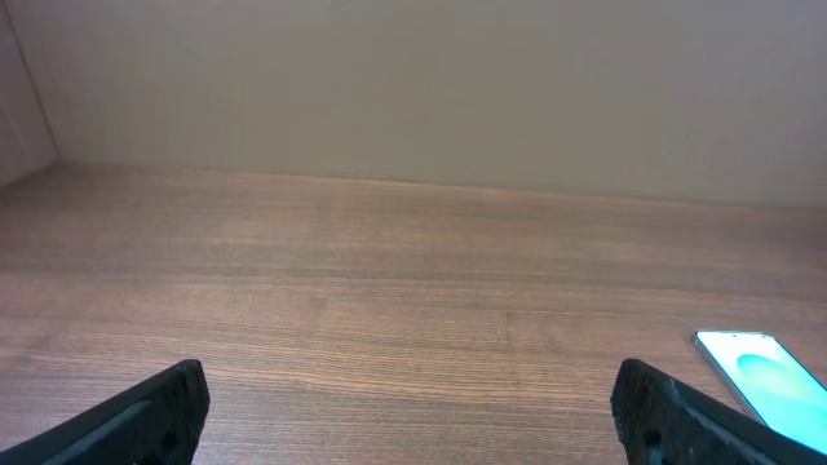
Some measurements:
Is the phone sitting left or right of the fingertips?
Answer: Right.
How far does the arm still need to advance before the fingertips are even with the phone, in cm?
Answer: 15.5cm.
